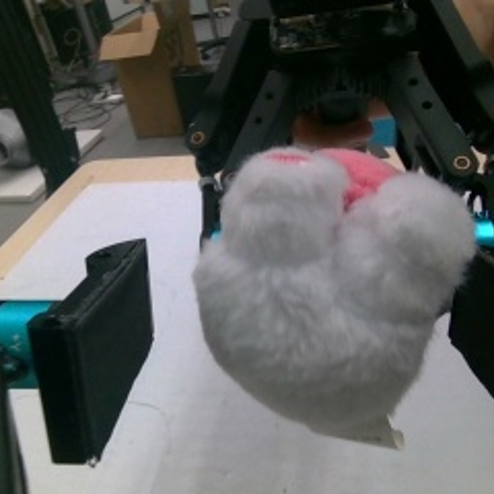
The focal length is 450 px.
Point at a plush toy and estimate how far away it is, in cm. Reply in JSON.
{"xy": [328, 274], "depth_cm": 7.4}
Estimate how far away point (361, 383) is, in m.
0.074
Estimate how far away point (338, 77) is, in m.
0.167
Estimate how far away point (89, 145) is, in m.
2.370
